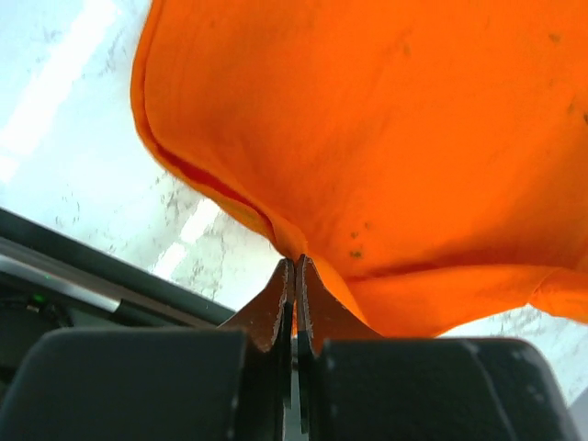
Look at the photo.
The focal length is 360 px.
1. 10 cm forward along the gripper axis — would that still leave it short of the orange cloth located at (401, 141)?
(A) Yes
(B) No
A
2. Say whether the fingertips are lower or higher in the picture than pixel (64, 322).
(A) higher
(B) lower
A
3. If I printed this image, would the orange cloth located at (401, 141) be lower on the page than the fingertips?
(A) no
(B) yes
A
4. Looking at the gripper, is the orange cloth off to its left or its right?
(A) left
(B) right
B
